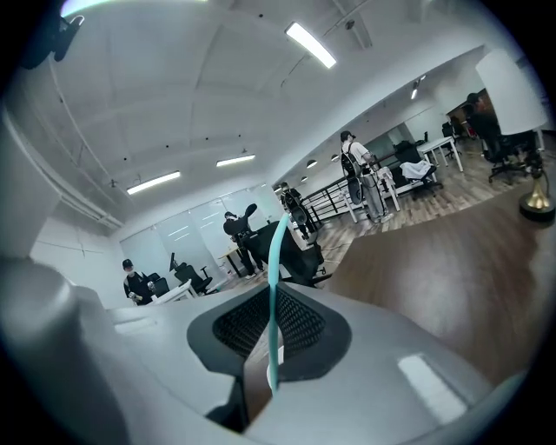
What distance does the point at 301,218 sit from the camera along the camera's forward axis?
3.064m

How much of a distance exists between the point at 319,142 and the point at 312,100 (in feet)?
3.809

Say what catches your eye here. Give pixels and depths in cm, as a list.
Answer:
- teal straw (274, 260): 10.4 cm

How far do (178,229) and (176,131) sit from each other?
8.035 ft

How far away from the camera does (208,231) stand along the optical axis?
351.1cm

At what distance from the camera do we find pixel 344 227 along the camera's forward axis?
2646mm

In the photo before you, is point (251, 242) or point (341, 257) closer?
point (251, 242)

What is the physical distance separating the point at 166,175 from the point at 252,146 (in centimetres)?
298.6

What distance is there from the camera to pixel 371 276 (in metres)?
0.307

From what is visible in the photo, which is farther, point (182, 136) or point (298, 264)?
point (182, 136)

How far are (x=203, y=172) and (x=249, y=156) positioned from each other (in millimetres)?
1591

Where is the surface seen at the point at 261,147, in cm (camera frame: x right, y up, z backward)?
(-56.5, 268.1, -451.2)

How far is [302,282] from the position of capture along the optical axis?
107.9 centimetres

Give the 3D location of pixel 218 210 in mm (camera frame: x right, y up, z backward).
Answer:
(-1805, 266, -3842)

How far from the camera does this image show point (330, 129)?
289.6 centimetres

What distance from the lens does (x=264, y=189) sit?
16.553ft

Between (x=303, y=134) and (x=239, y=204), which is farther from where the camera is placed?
(x=239, y=204)

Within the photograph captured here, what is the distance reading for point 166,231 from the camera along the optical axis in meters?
2.867
